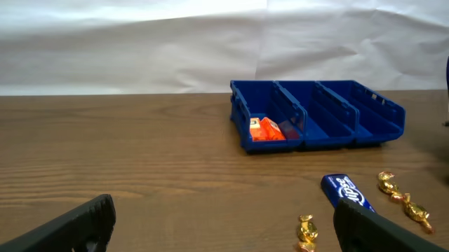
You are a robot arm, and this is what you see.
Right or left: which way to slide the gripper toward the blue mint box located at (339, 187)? Right
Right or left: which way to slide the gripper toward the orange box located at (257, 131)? Right
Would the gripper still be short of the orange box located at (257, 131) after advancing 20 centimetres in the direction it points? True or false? True
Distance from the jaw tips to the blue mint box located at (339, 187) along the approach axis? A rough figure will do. ~0.18 metres
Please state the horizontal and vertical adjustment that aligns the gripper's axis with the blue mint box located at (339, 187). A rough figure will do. Right: 0.15 metres, down: 0.14 metres
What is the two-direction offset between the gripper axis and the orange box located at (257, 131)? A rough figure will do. Right: 0.05 metres, down: 0.12 metres
